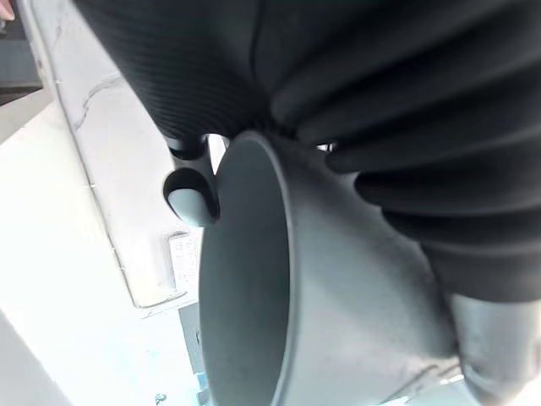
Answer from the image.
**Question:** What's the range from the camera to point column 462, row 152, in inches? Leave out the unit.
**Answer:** 1.8

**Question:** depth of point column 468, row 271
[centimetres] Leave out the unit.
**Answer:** 6.1

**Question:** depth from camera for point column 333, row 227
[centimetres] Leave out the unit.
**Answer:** 7.5

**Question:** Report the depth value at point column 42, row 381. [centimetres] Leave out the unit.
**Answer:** 17.7

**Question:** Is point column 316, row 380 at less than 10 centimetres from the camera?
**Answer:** yes

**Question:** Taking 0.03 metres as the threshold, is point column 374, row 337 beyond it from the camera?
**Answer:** yes

